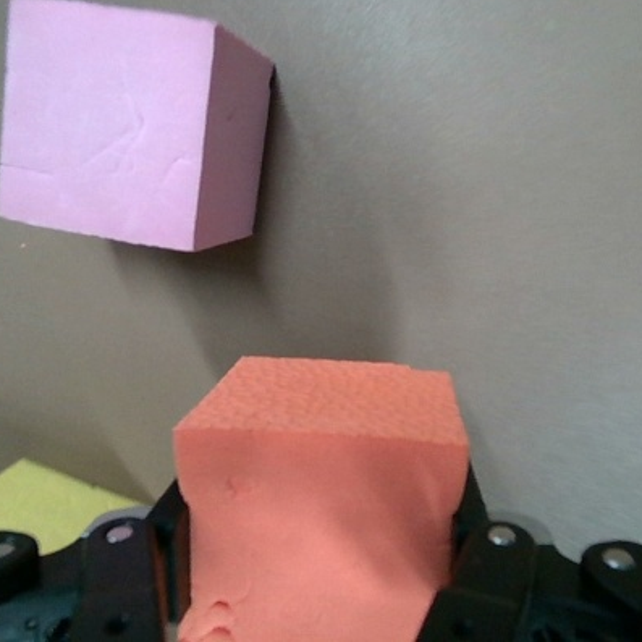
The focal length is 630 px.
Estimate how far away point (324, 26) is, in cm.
22.1
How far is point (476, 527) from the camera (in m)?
0.120
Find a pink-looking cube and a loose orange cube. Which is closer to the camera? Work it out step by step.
Pink-looking cube: pixel (133, 120), depth: about 17.1 cm
Loose orange cube: pixel (324, 505), depth: about 12.9 cm
Comparison: 12.9 < 17.1
Answer: loose orange cube
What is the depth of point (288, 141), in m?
0.227
